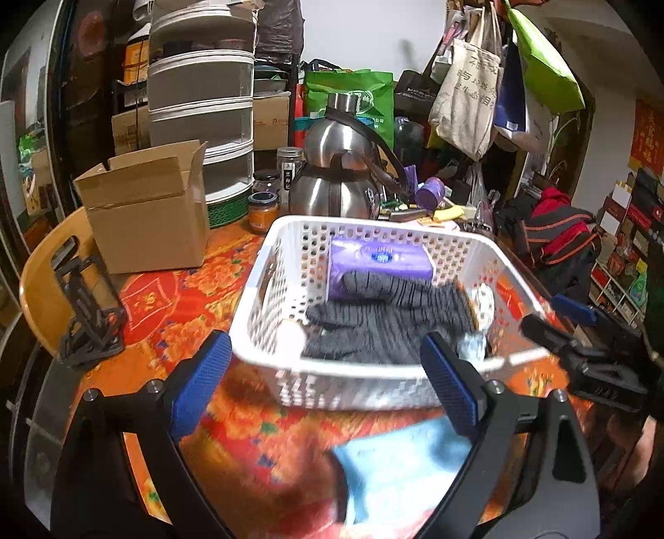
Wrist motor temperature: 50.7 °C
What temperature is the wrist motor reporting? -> 50.7 °C
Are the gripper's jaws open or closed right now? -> They are open.
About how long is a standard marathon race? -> About 42.2 kilometres
Could you check which is nearer to the camera, point (200, 249) or point (443, 252)? -> That's point (443, 252).
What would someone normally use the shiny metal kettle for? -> It is normally used for boiling water.
Looking at this photo, what's the depth of the cardboard box located at (145, 212)? -> It's roughly 314 millimetres from the lens.
Does the camera see the light blue cloth located at (407, 464) at a greater distance than the purple tissue pack located at (378, 261)? -> nope
Quick one: depth of the white perforated basket located at (286, 265)? -> Somewhere near 332 millimetres.
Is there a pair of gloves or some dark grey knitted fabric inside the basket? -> Yes, there is dark grey knitted fabric in it.
